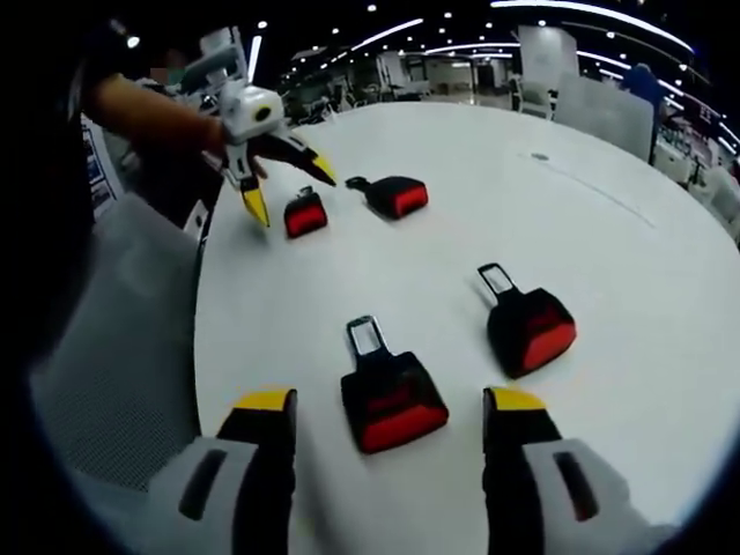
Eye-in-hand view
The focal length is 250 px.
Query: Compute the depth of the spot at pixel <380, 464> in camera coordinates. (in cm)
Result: 10.7
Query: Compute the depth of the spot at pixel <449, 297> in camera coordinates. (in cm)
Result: 17.7
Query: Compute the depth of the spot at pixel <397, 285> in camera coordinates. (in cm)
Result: 19.6
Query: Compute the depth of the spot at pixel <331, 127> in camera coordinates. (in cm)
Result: 90.3
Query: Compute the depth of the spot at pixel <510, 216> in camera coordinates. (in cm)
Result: 23.1
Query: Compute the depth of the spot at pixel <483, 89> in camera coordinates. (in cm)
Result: 381.3
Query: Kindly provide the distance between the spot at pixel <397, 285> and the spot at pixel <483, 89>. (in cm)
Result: 613.9
